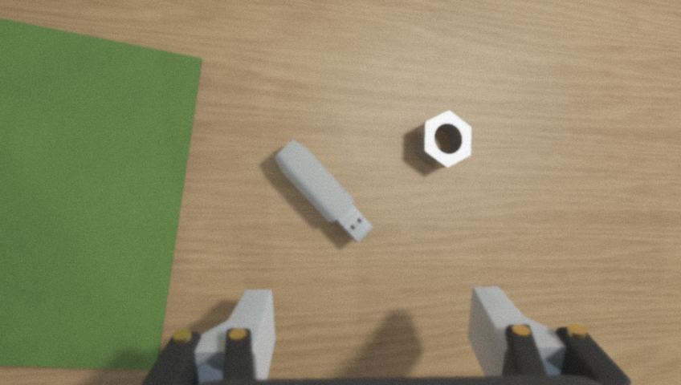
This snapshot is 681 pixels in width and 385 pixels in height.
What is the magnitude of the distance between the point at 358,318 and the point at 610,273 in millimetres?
120

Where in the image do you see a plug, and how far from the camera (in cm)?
(322, 189), 15.5 cm

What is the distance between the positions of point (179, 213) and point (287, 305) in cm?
5.0

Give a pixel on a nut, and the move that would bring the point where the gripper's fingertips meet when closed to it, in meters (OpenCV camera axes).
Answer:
(454, 135), offset (0.036, -0.064, 0.030)

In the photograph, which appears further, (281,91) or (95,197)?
(281,91)

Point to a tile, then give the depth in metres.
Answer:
(88,195), 0.143 metres

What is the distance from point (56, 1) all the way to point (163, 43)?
0.04 m

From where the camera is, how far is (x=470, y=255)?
18.0 cm

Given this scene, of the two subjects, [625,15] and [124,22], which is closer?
[124,22]

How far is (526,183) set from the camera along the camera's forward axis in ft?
0.62

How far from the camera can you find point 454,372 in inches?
6.87

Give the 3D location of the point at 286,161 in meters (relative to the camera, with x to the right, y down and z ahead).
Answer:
(-0.019, -0.011, 0.153)

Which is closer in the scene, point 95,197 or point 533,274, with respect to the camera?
point 95,197

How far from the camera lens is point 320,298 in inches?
6.42

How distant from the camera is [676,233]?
20.9 cm

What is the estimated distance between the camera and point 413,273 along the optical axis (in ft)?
0.57

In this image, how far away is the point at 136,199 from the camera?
0.15 meters

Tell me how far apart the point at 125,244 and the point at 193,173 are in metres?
0.03

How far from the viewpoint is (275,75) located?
0.542ft

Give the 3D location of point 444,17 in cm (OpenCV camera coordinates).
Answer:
(4.4, -7.5, 18.6)
